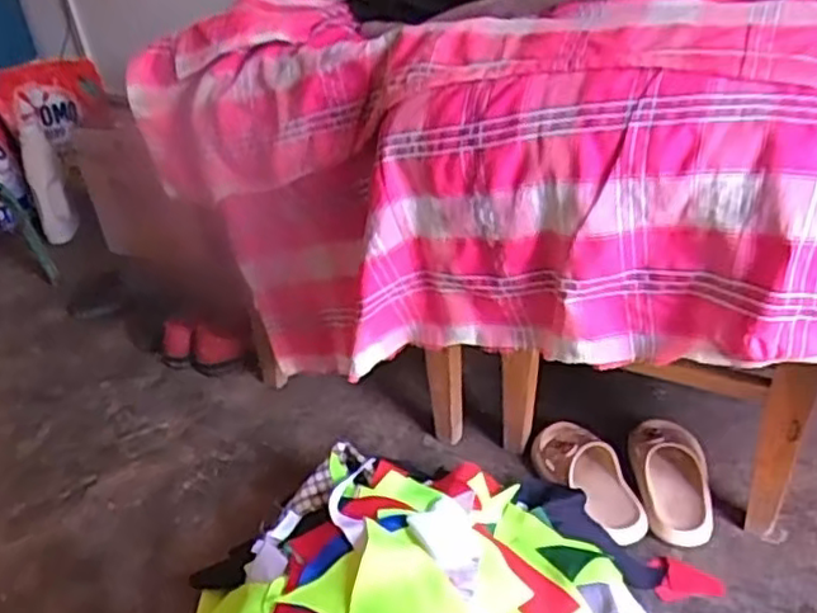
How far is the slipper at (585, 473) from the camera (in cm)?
112.8
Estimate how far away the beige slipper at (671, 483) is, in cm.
111.6
